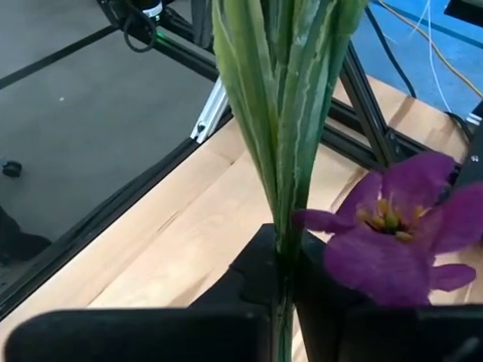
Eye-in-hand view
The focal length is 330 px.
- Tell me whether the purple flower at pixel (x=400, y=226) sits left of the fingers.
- No.
